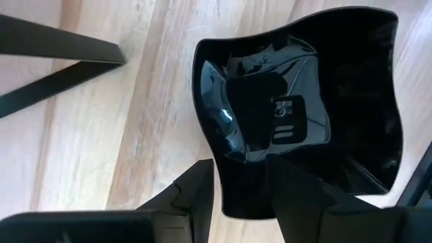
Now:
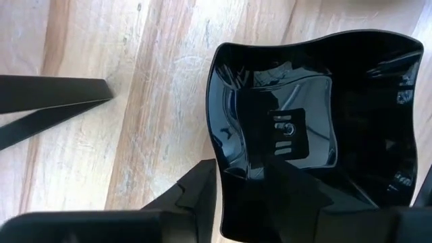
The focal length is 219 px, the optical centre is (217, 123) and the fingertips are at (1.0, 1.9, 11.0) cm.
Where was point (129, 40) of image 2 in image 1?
[143, 7]
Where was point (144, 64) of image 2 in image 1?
[156, 31]
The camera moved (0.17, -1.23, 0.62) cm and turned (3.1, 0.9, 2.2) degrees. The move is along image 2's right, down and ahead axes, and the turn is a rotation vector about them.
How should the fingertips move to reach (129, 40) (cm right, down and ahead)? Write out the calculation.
Match in image 1: (143, 7)
Lens distortion: small
Corrected for the turn = (143, 7) rotated by (-3.1, -0.9, -2.2) degrees = (137, 24)
Shift in y = 24 − 40 = -16 px
Pixels from centre = 24 − 123 = -99 px
Depth = (focal length × move down − pixels from centre × move ahead) ÷ shift = (219 × (-1.23) − (-99) × 0.62) ÷ (-16) = (-269.37 − (-61.38)) ÷ (-16) = -207.99 ÷ (-16) = 13.0 cm
Right of the camera = (x − centre x) × depth ÷ focal length = (129 − 217) × 13.0 ÷ 219 = -5.2 cm
Down from the camera = (y − centre y) × depth ÷ focal length = (40 − 123) × 13.0 ÷ 219 = -4.9 cm
Offset = (right, down, depth) − fingertips = (-5.2, -4.9, 13.0) − (1.0, 1.9, 11.0) = (-6.2, -6.8, 2.0) cm
Between the fingers? no
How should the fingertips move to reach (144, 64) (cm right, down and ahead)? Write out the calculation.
Match in image 1: (156, 31)
Lens distortion: small
Corrected for the turn = (156, 31) rotated by (-3.1, -0.9, -2.2) degrees = (150, 47)
Shift in y = 47 − 64 = -17 px
Pixels from centre = 47 − 123 = -76 px
Depth = (focal length × move down − pixels from centre × move ahead) ÷ shift = (219 × (-1.23) − (-76) × 0.62) ÷ (-17) = (-269.37 − (-47.12)) ÷ (-17) = -222.25 ÷ (-17) = 13.1 cm
Right of the camera = (x − centre x) × depth ÷ focal length = (144 − 217) × 13.1 ÷ 219 = -4.4 cm
Down from the camera = (y − centre y) × depth ÷ focal length = (64 − 123) × 13.1 ÷ 219 = -3.5 cm
Offset = (right, down, depth) − fingertips = (-4.4, -3.5, 13.1) − (1.0, 1.9, 11.0) = (-5.4, -5.4, 2.1) cm
Between the fingers? no
